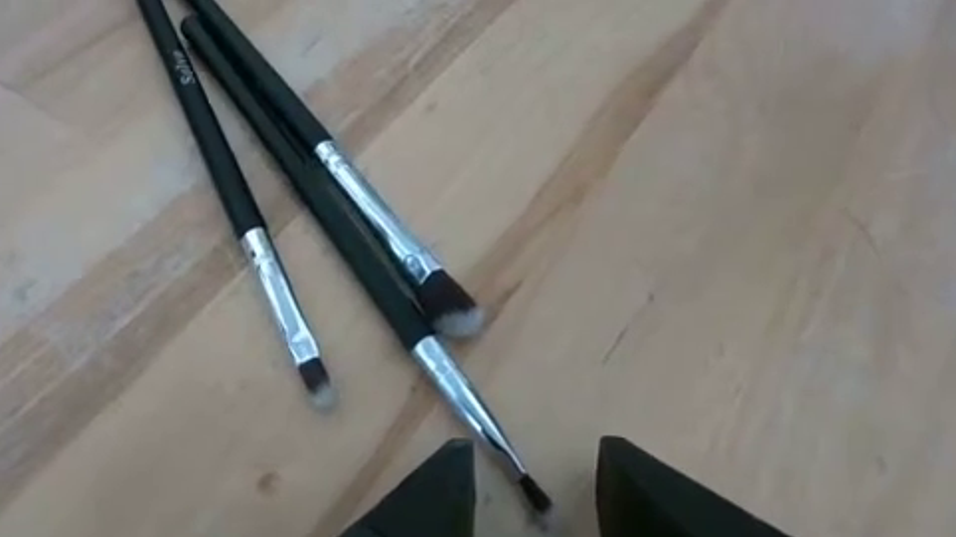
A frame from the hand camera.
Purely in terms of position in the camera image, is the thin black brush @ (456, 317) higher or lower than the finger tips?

higher

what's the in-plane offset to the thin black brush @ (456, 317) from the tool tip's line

1.2 centimeters left / 2.4 centimeters up

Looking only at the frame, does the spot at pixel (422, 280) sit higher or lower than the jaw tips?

higher

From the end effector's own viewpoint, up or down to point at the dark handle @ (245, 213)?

up

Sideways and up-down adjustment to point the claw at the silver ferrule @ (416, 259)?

1.9 centimeters left / 3.2 centimeters up

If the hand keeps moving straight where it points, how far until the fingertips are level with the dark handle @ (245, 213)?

approximately 1.6 centimeters

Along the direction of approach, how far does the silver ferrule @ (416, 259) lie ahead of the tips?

approximately 1.2 centimeters

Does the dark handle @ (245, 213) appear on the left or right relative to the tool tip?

left

